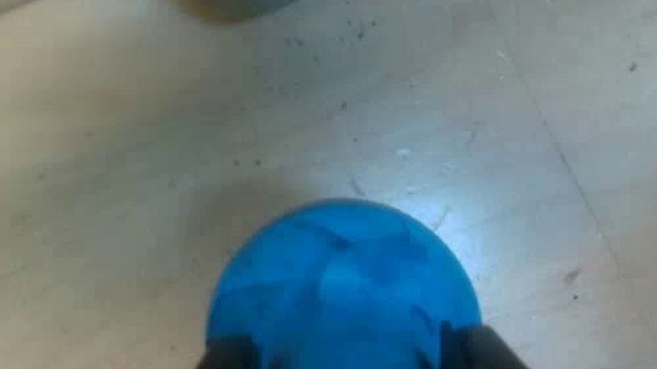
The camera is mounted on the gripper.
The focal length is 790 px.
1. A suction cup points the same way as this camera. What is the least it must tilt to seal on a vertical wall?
82 degrees
